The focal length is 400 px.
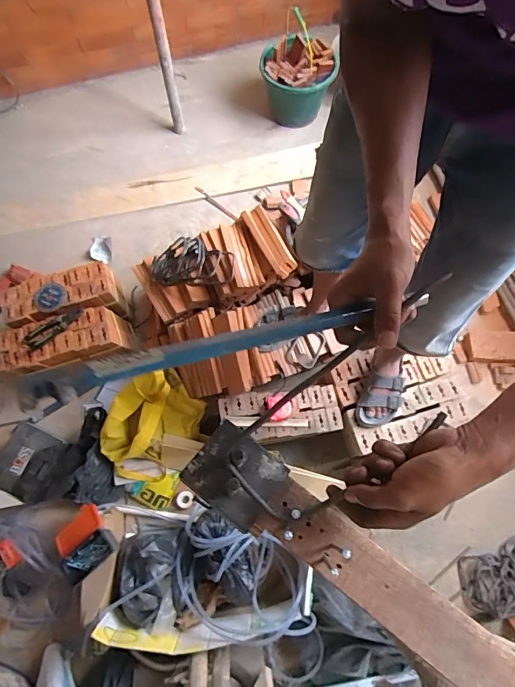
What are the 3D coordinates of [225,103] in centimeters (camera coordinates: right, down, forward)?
(-13.9, -103.6, 175.0)

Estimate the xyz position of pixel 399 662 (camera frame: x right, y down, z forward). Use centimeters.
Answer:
(36.9, 83.2, 105.4)

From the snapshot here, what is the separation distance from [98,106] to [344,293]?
1781 mm

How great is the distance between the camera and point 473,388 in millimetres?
1424

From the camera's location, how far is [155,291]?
4.173ft

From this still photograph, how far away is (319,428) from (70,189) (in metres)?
1.351

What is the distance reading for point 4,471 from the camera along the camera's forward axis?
123.6 centimetres

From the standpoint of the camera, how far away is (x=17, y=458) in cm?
124.2

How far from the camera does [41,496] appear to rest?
49.39 inches

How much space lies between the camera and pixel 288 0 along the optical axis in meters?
1.735

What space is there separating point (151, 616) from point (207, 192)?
1448mm

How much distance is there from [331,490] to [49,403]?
1257 millimetres

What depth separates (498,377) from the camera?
142.4cm

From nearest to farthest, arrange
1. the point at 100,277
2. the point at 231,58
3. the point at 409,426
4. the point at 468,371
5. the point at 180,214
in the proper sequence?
1. the point at 409,426
2. the point at 100,277
3. the point at 468,371
4. the point at 180,214
5. the point at 231,58

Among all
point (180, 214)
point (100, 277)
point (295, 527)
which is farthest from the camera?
point (180, 214)

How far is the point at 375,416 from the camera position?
1.144 meters

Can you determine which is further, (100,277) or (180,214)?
(180,214)

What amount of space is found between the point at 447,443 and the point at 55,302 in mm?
1226

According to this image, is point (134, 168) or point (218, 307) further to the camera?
point (134, 168)

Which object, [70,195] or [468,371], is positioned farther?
[70,195]

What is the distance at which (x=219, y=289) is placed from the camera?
1.190 meters

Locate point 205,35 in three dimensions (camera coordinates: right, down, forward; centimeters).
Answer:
(-22.6, -134.5, 176.9)

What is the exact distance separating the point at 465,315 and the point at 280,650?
3.549ft
